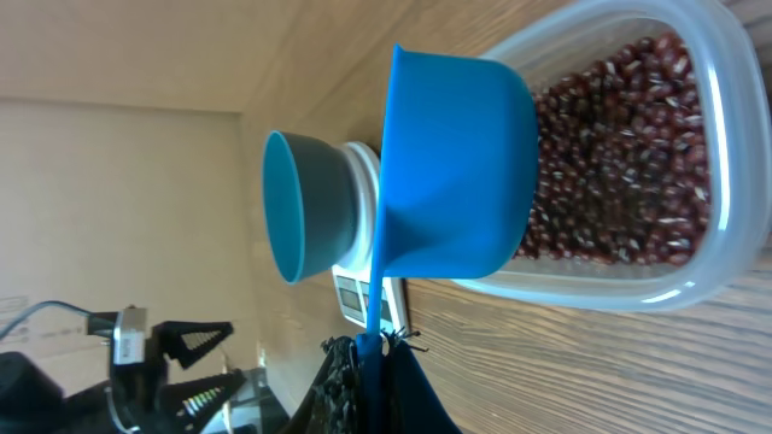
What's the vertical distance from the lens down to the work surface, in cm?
21.1 cm
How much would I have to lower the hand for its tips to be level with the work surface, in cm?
16.9 cm
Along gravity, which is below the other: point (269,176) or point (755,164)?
Point (755,164)
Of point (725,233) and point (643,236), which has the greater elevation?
Point (725,233)
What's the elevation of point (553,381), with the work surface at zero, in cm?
0.0 cm
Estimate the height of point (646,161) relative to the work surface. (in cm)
4.1 cm
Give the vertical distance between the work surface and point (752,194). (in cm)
7.2 cm
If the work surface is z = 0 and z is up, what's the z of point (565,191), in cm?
4.0 cm
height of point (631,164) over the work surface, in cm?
4.1 cm
